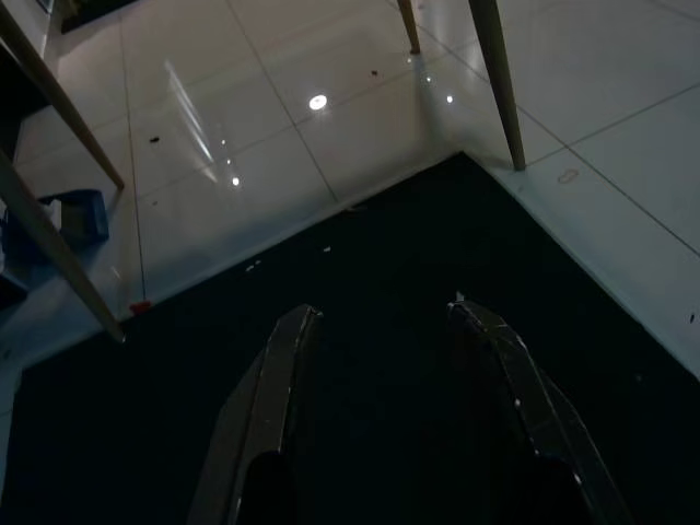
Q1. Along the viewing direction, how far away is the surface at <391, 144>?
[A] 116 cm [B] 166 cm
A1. A

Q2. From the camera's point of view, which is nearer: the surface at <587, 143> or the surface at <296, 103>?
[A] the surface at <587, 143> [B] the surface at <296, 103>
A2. A

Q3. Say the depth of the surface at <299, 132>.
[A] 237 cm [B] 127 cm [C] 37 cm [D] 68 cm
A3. B

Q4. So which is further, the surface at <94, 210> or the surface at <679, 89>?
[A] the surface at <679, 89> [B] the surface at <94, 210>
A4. B

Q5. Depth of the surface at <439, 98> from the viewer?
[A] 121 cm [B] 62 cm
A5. A

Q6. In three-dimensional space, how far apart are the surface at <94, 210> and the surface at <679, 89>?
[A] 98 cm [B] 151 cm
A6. B

